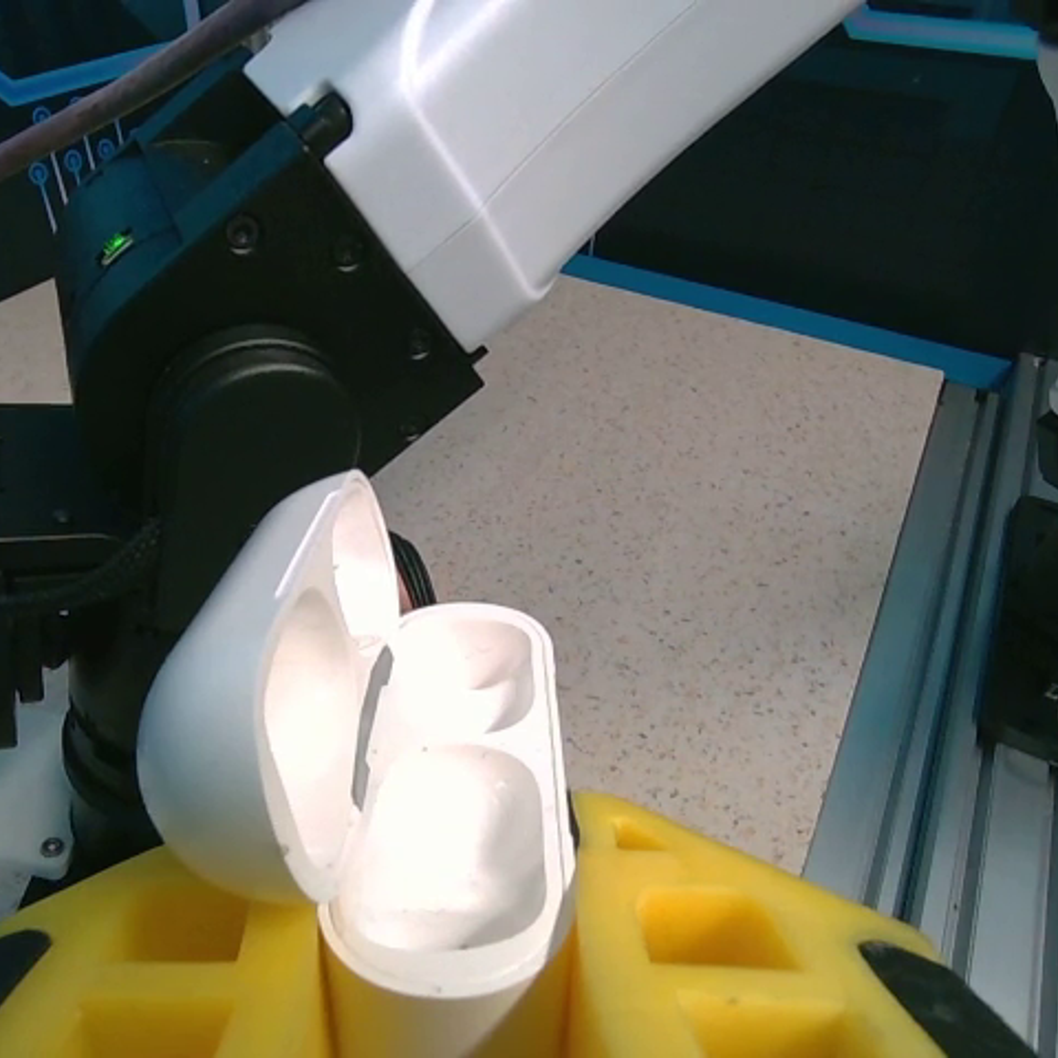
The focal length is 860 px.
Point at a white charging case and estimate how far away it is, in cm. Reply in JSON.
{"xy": [353, 759], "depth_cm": 7.9}
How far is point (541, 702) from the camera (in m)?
0.09
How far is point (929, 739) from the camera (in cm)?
40.1
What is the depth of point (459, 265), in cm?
14.9
